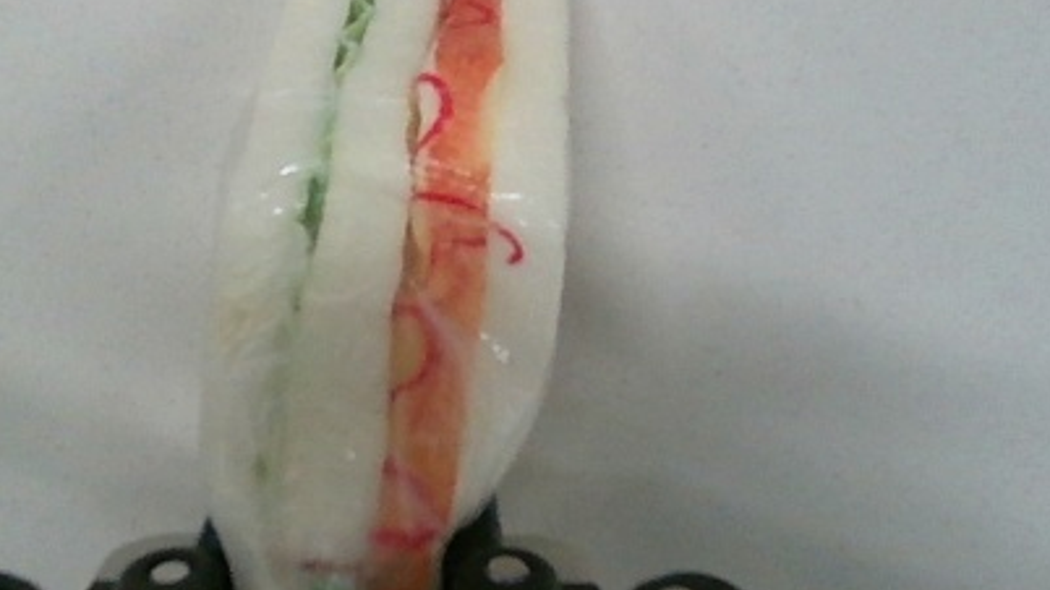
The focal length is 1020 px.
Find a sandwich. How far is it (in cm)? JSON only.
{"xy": [387, 283], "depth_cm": 13.3}
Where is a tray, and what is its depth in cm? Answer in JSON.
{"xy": [910, 178], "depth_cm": 21.2}
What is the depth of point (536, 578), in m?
0.115
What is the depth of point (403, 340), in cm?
13.0
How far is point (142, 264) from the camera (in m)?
0.217
